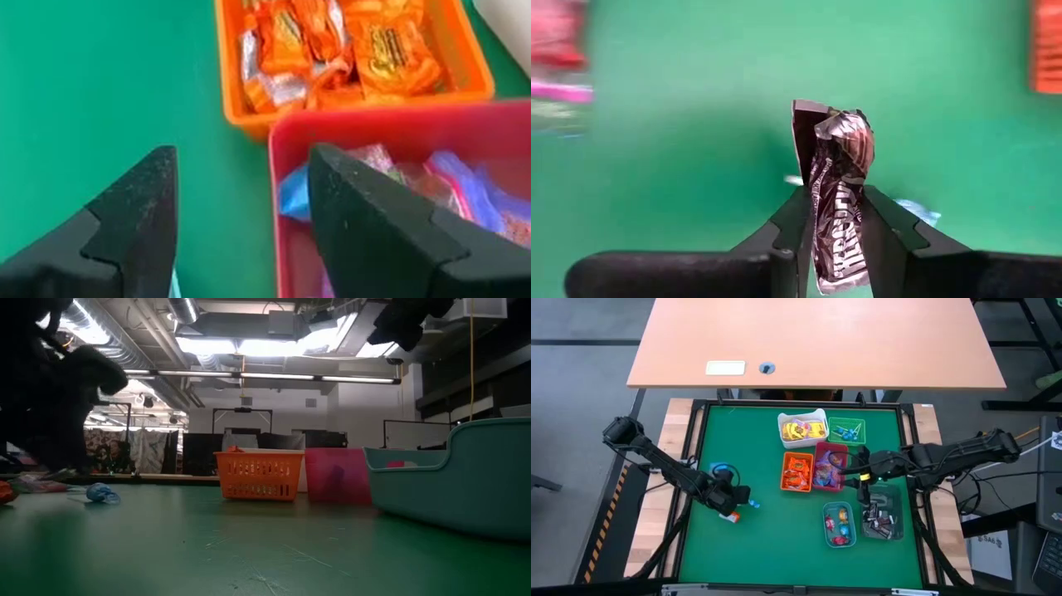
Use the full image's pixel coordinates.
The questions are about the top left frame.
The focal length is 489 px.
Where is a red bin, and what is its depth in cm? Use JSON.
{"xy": [421, 131], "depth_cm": 27.9}
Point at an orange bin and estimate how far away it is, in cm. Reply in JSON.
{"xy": [243, 105], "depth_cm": 31.2}
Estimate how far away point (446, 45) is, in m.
0.308
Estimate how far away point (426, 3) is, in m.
0.326
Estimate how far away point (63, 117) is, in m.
0.371
